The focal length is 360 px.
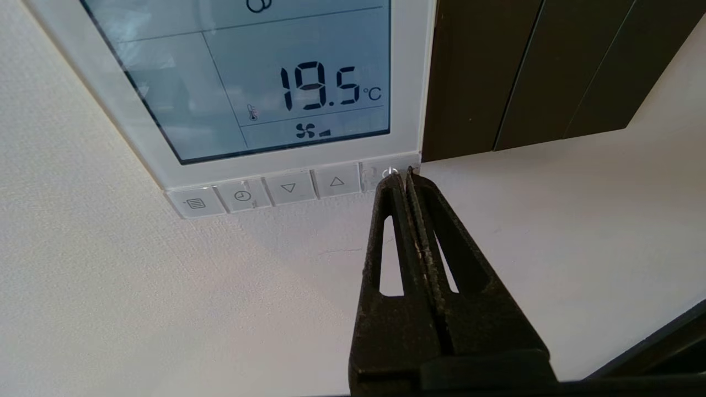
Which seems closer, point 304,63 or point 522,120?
point 304,63

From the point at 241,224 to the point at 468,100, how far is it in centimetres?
10.8

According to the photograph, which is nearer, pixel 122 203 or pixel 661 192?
pixel 122 203

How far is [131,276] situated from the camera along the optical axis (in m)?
0.18

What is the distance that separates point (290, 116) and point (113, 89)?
43 mm

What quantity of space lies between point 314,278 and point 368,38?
0.489 feet

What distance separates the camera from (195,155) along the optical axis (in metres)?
0.10

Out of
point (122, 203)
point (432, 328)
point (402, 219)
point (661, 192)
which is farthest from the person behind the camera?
point (661, 192)

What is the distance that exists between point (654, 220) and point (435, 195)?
0.20 metres

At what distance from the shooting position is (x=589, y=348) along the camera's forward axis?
419 mm

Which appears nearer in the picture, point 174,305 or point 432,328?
point 432,328

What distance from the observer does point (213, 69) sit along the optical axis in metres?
0.09

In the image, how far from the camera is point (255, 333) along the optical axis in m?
0.25

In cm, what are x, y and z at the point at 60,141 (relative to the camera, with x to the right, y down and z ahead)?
(-10.0, -2.0, 11.9)

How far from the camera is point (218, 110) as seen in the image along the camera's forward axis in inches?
3.67

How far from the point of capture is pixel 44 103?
0.11 m

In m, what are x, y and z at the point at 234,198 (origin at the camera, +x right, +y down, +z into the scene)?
(-0.041, -0.001, 0.120)

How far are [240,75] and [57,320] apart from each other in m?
0.21

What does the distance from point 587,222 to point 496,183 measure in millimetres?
86

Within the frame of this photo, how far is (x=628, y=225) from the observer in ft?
0.74

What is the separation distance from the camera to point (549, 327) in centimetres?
33.6

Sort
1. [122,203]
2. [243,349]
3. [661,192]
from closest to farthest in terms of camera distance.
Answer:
[122,203] < [661,192] < [243,349]

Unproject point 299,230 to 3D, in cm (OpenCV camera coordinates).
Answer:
(-2.6, 1.4, 17.0)
